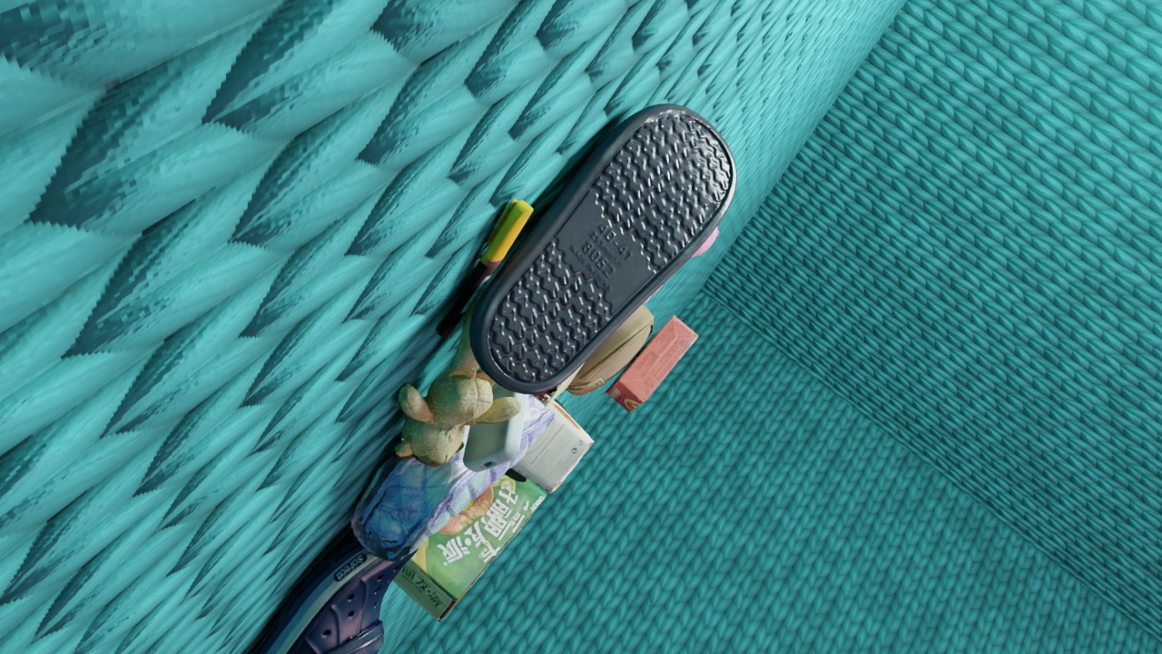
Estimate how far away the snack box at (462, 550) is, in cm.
111.9
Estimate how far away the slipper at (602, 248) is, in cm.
62.8
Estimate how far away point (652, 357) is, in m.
1.064
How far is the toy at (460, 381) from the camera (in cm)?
64.0
